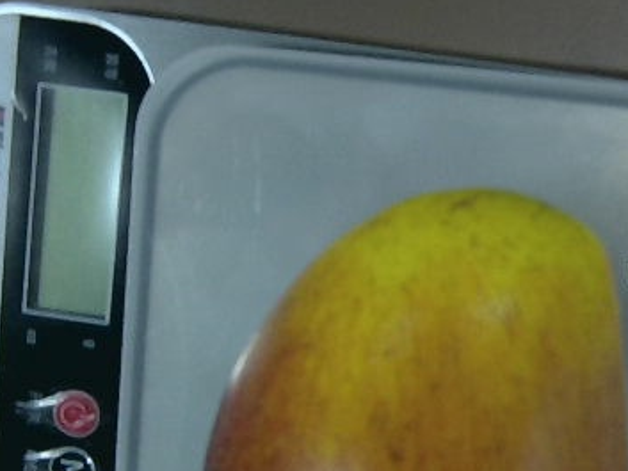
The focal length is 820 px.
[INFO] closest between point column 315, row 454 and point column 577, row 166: Point column 315, row 454
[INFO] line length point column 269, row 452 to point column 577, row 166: 9.0cm
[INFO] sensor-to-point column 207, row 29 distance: 19.1cm
